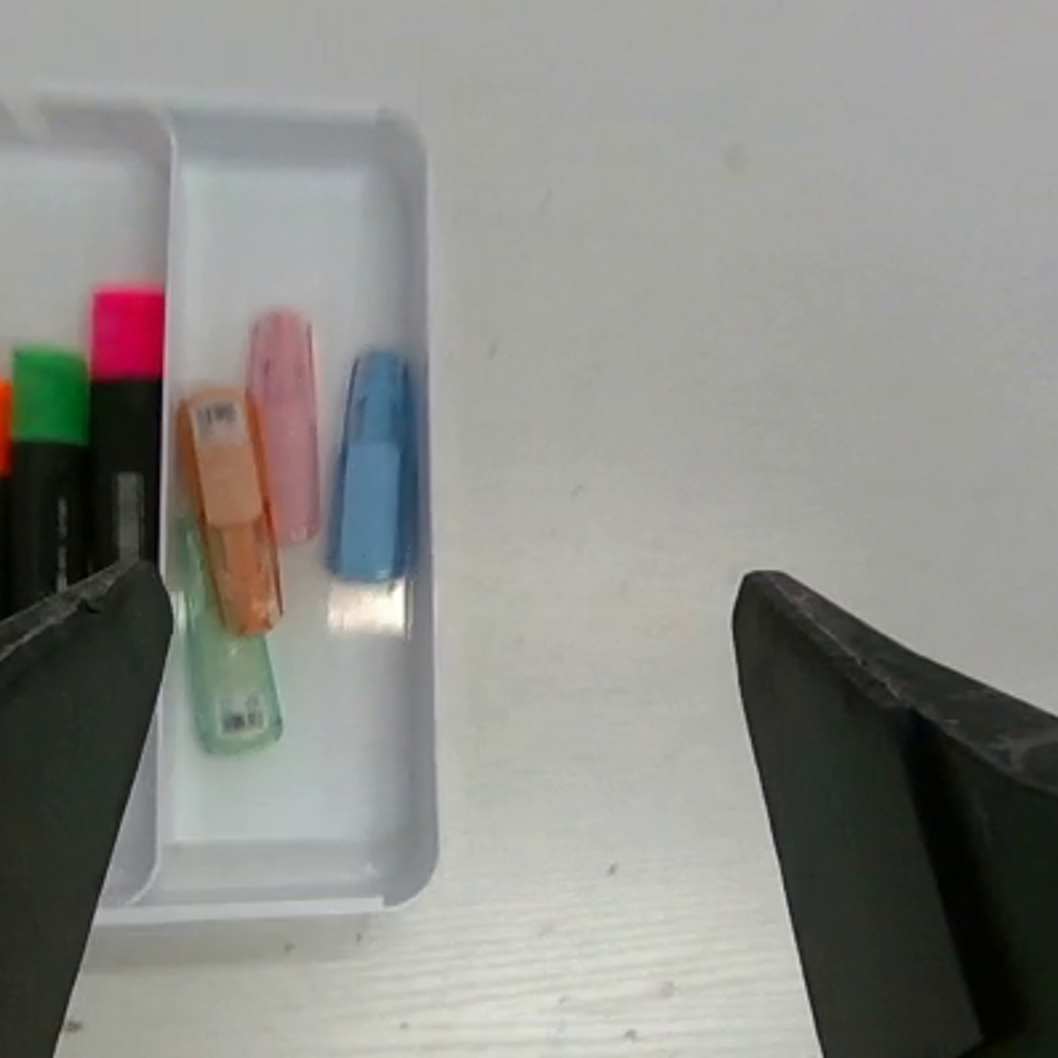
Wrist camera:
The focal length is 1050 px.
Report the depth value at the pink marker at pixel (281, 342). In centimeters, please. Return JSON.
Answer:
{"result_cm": 38.1}
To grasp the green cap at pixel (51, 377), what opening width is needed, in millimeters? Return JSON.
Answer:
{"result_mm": 23}
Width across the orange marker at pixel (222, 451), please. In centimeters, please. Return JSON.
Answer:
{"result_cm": 2.5}
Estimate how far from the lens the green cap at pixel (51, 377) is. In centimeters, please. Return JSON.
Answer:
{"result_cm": 34.9}
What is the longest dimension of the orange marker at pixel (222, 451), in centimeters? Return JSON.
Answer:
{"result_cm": 8.5}
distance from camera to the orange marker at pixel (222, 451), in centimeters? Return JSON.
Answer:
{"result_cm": 35.4}
